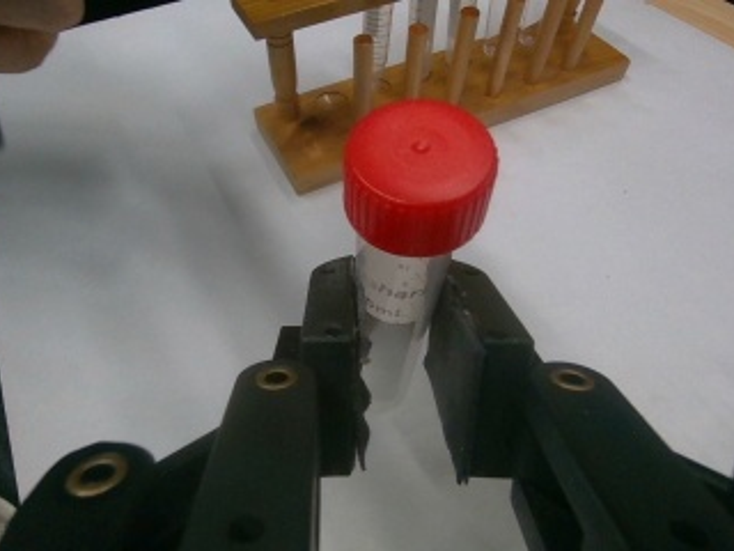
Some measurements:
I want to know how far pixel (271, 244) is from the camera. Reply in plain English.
The camera sees pixel (271, 244) at a depth of 10 inches.

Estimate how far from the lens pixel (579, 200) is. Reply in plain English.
The depth of pixel (579, 200) is 11 inches.

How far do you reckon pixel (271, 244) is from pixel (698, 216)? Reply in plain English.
Between pixel (271, 244) and pixel (698, 216), the distance is 9 inches.

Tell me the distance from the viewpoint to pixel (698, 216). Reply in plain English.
Pixel (698, 216) sits 11 inches from the camera.

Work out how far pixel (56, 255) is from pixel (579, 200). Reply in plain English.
The direct distance between pixel (56, 255) and pixel (579, 200) works out to 11 inches.

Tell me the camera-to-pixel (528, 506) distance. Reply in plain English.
The estimated depth of pixel (528, 506) from the camera is 3 inches.

